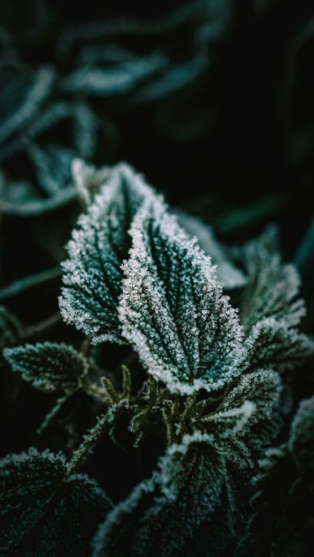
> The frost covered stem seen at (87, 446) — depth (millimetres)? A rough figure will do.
127
